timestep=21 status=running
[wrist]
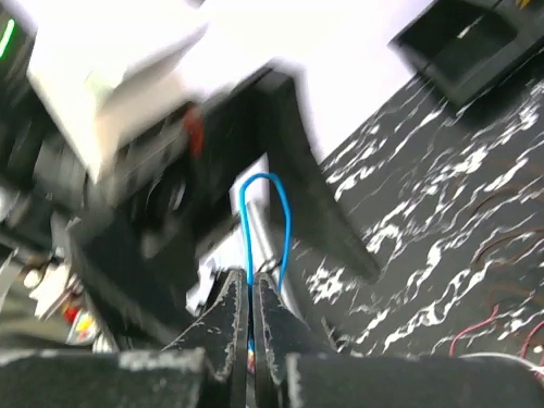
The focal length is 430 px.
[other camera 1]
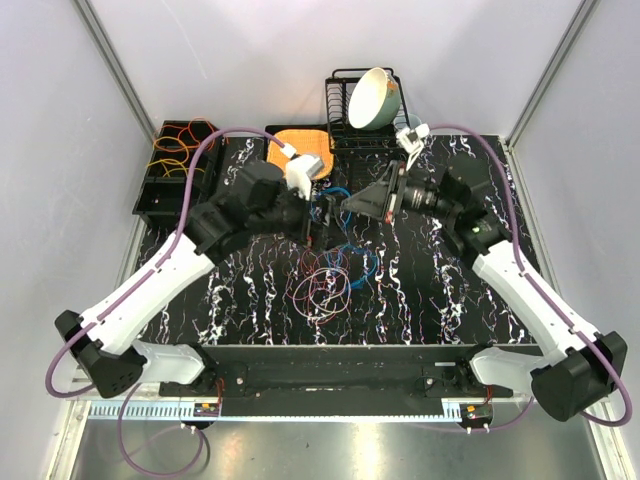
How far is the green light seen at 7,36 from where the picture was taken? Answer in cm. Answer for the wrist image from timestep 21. Around 17.9 cm.
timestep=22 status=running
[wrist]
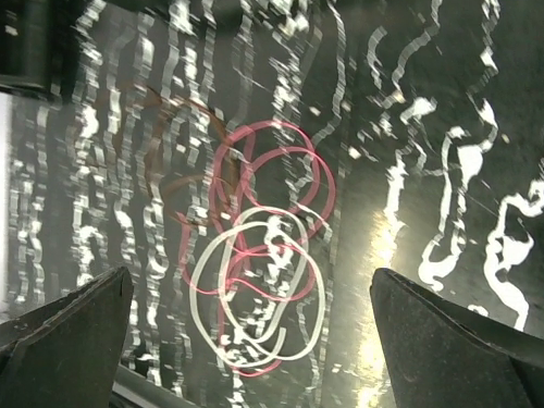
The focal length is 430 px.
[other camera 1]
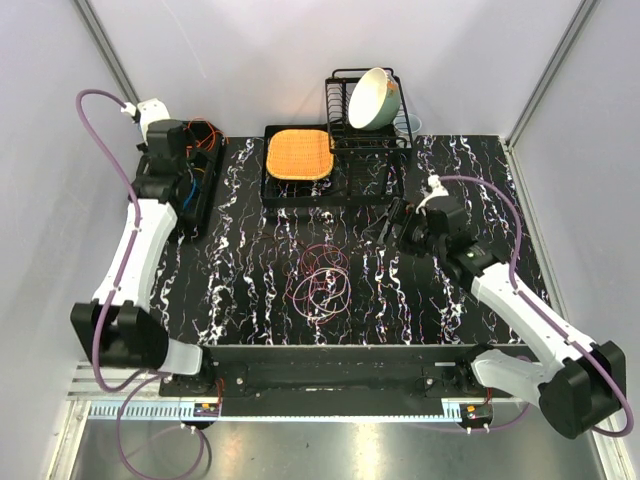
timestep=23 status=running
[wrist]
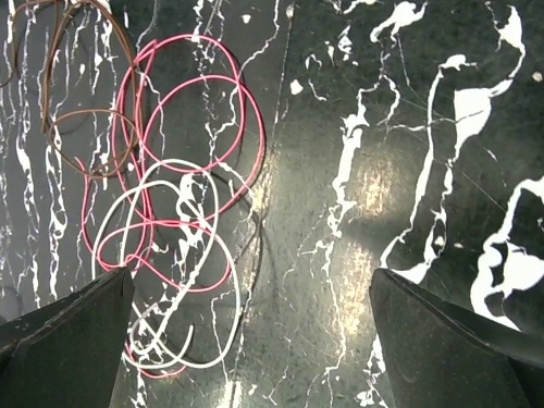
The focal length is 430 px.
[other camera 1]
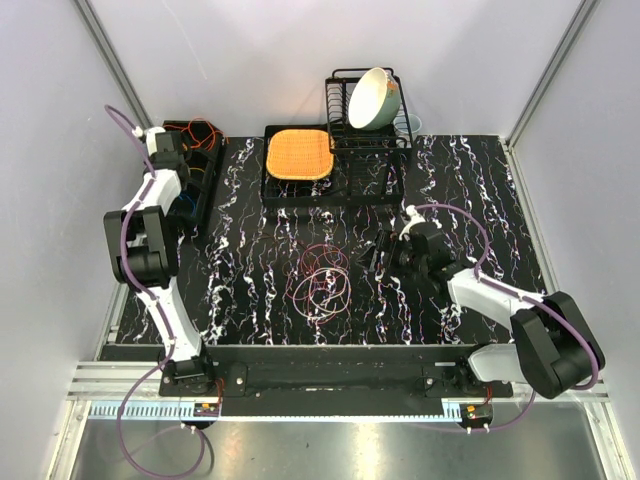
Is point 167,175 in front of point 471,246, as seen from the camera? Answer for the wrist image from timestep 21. Yes.
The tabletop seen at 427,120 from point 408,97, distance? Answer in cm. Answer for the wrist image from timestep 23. Around 1.2 cm.
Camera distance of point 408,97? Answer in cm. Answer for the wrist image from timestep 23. Around 17.9 cm.
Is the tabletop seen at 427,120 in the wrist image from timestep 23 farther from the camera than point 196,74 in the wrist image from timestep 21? No.
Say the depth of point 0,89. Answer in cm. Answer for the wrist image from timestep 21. Around 19.4 cm.
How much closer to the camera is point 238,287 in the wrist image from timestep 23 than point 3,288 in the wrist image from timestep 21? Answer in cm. 58.7 cm.
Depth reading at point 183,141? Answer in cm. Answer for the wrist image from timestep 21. Around 19.3 cm.
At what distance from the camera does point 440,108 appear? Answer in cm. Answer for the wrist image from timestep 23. Around 17.2 cm.
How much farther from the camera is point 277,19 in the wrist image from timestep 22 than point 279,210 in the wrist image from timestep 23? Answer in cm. 14.5 cm.
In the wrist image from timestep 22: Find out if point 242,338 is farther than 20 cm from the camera Yes.
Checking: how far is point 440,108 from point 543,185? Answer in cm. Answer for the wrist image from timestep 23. Around 4.7 cm.
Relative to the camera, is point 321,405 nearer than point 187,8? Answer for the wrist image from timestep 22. Yes.
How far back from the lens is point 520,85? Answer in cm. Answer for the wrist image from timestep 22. Around 26.1 cm.
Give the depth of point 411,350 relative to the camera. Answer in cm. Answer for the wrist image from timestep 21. Around 49.2 cm.
